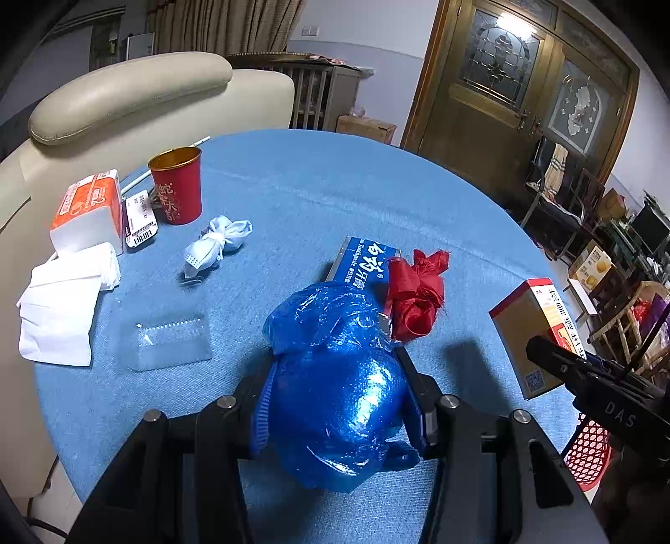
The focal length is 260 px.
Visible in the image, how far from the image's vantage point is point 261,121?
680 mm

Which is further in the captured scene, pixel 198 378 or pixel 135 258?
pixel 135 258

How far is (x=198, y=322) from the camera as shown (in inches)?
7.76

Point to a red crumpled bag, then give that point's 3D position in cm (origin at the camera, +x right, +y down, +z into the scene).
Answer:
(415,301), at (6.6, 1.2, 20.1)

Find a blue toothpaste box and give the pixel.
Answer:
[360,262]

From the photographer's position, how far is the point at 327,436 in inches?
2.84

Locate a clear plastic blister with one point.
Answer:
(168, 341)

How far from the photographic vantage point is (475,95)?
5.288ft

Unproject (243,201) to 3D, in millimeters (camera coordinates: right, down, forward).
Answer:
(-125, -118, 326)

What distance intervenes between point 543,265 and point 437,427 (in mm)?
488

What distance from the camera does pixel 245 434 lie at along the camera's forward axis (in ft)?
0.21

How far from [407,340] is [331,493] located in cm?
12.9

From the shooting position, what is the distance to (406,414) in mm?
82

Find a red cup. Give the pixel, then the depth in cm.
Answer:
[176,184], 23.3 cm

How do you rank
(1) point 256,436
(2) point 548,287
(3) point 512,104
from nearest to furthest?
(1) point 256,436
(2) point 548,287
(3) point 512,104

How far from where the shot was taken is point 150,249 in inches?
9.54

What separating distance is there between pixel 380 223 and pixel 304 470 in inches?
12.41

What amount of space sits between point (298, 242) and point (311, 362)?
21.1 cm

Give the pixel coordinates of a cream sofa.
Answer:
(126, 92)

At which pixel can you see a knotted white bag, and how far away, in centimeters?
[216,245], 21.6 centimeters

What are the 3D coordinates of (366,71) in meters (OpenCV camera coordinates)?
(0.302, -2.026, 1.765)

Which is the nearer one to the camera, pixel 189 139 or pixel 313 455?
pixel 313 455

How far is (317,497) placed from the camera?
0.12m
